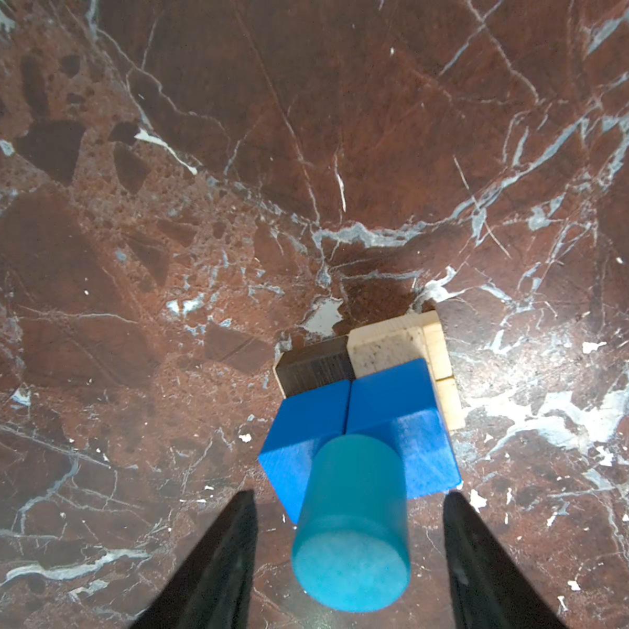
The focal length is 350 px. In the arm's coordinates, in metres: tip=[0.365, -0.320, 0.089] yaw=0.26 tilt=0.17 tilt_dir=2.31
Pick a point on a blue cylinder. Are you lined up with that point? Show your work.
Blue cylinder: at (351, 523)
Where the gripper would land: (351, 517)
Error right in the image ≈ 0.001 m
Error up in the image ≈ 0.008 m
Image right, in the arm's axes = (cos(yaw), sin(yaw)) = (cos(0.26), sin(0.26)) = (0.966, 0.257)
Image up, in the arm's axes = (-sin(yaw), cos(yaw)) = (-0.257, 0.966)
Move = error right × image right + error up × image up = 0.001 × (0.966, 0.257) + 0.008 × (-0.257, 0.966) = (-0.001, 0.008) m
Target = tip + move = (0.365, -0.320) + (-0.001, 0.008) = (0.364, -0.312) m
Distance to move = √((-0.001)² + 0.008²) = 0.008 m
Lined up (within 0.02 m)? 0.008 < 0.02, so yes
